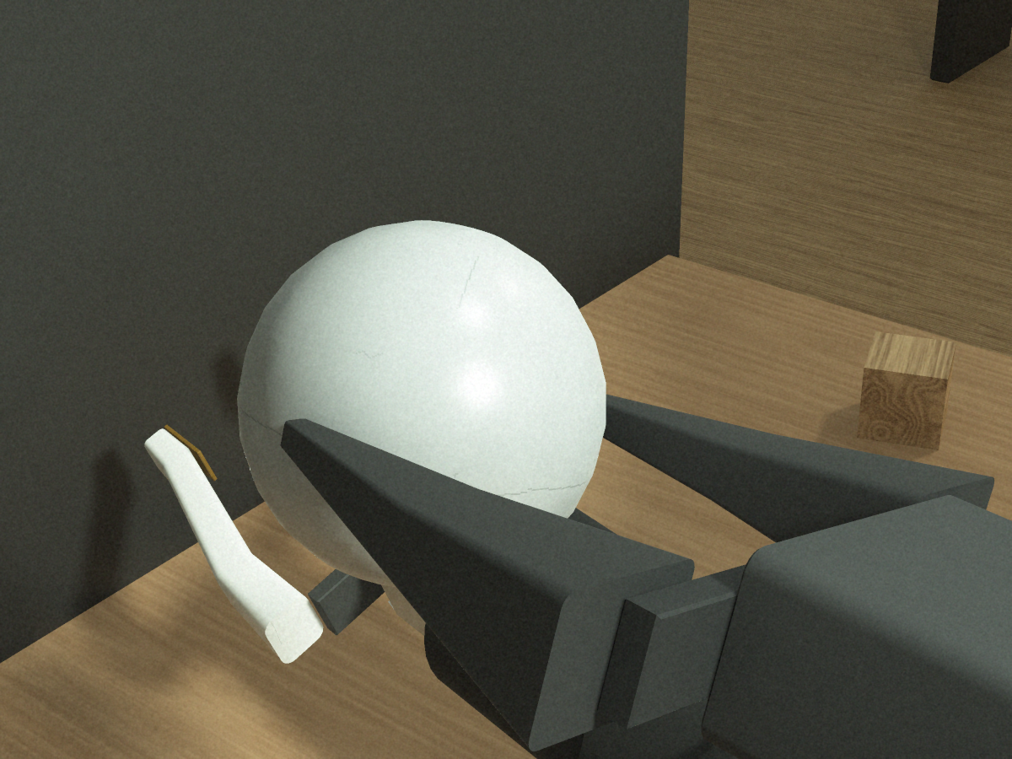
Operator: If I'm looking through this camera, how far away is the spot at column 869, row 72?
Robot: About 132.3 inches.
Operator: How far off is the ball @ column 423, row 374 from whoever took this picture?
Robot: About 10.8 inches.
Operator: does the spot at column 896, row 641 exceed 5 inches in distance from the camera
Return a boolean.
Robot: True
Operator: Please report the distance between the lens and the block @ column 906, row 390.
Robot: About 30.4 inches.
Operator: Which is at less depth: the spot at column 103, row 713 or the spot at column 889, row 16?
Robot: The spot at column 103, row 713.
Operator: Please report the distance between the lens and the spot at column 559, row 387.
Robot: About 11.2 inches.
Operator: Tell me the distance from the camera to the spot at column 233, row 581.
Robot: About 21.9 inches.
